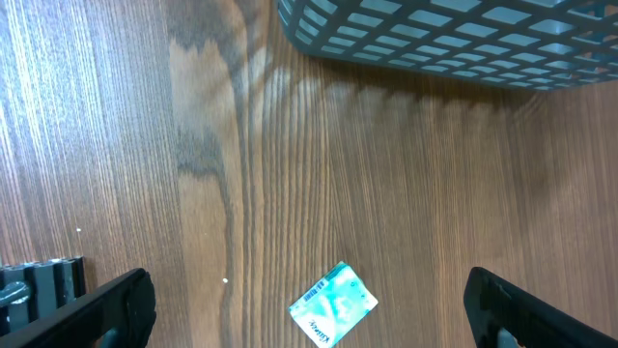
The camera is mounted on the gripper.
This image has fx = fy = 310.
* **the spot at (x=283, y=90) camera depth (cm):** 32.2
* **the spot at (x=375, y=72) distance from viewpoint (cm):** 34.9
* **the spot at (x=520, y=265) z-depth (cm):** 40.0
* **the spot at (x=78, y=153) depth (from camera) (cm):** 27.4
